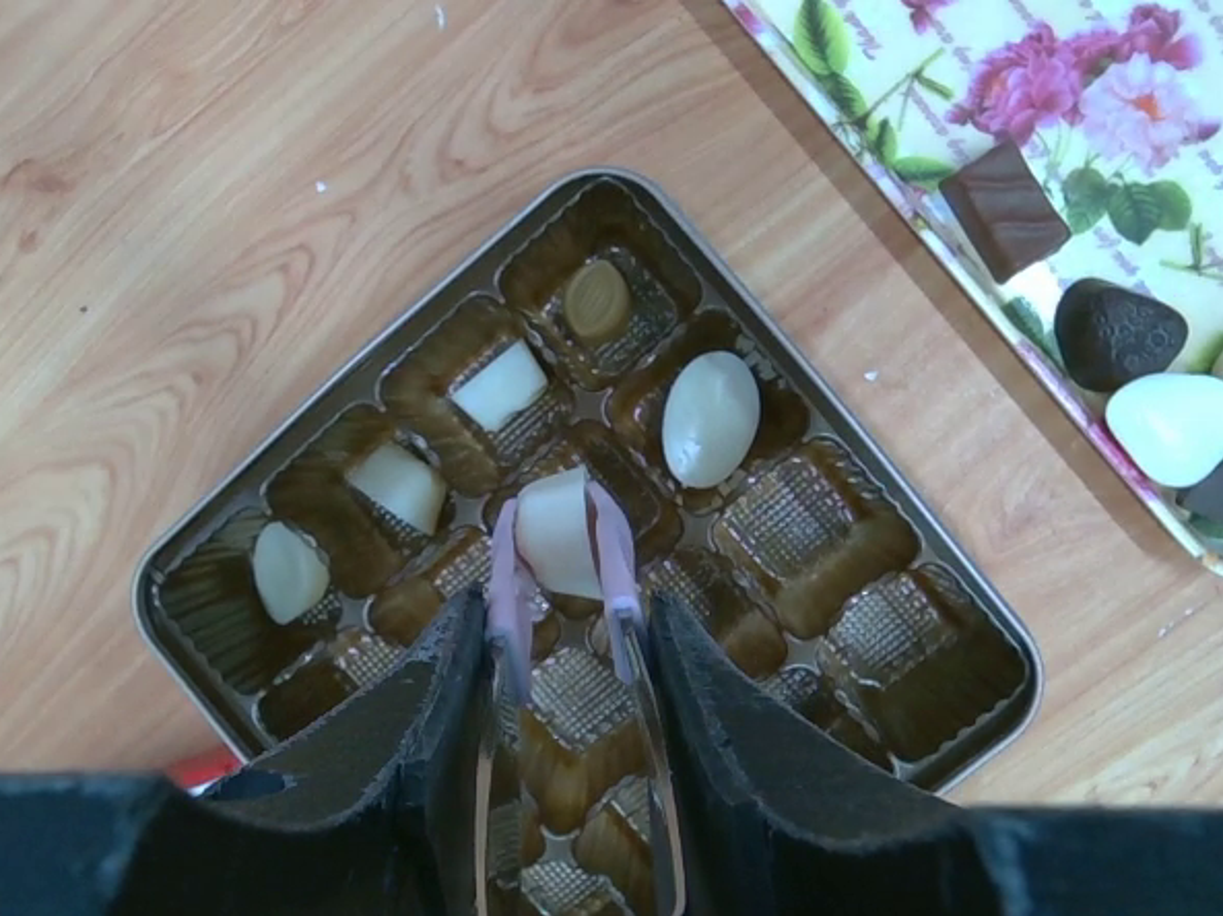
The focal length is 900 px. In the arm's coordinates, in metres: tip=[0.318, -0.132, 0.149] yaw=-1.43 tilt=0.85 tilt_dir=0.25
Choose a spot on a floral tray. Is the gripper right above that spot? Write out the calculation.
Floral tray: pixel (1215, 122)
Going straight down, the gripper lands at: (623, 538)
Offset right in the image ~ 0.169 m
Offset up in the image ~ 0.125 m
Image right, in the arm's axes = (cos(yaw), sin(yaw)) = (cos(-1.43), sin(-1.43)) = (0.140, -0.990)
Image up, in the arm's axes = (-sin(yaw), cos(yaw)) = (0.990, 0.140)
Move = offset right * image right + offset up * image up = 0.169 * (0.140, -0.990) + 0.125 * (0.990, 0.140) = (0.147, -0.150) m
Target = tip + move = (0.318, -0.132) + (0.147, -0.150) = (0.465, -0.282) m
Length of the move = sqrt(0.147**2 + (-0.150)**2) = 0.210 m
Lined up (within 0.02 m)? 0.210 >= 0.02, so no
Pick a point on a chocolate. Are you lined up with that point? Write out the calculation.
Chocolate: pixel (1015, 227)
Going straight down, the gripper lands at: (623, 538)
Offset right in the image ~ 0.110 m
Offset up in the image ~ 0.092 m
Image right, in the arm's axes = (cos(yaw), sin(yaw)) = (cos(-1.43), sin(-1.43)) = (0.140, -0.990)
Image up, in the arm's axes = (-sin(yaw), cos(yaw)) = (0.990, 0.140)
Move = offset right * image right + offset up * image up = 0.110 * (0.140, -0.990) + 0.092 * (0.990, 0.140) = (0.106, -0.096) m
Target = tip + move = (0.318, -0.132) + (0.106, -0.096) = (0.424, -0.228) m
Length of the move = sqrt(0.106**2 + (-0.096)**2) = 0.143 m
Lined up (within 0.02 m)? 0.143 >= 0.02, so no
